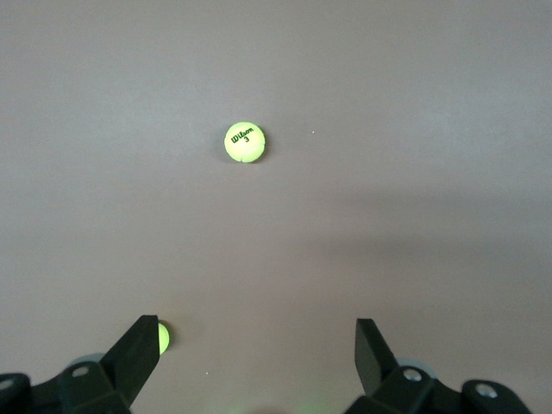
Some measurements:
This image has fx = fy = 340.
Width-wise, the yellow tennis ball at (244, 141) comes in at 0.065 m.
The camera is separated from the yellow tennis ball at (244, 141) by 0.552 m.
